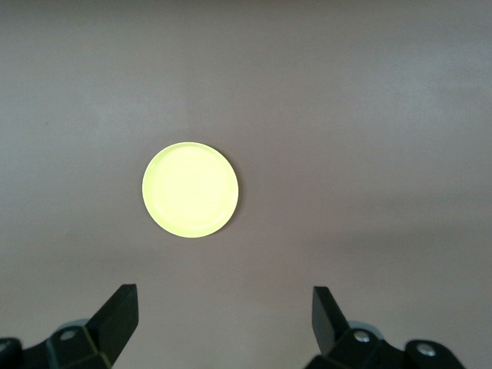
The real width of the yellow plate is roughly 183mm.
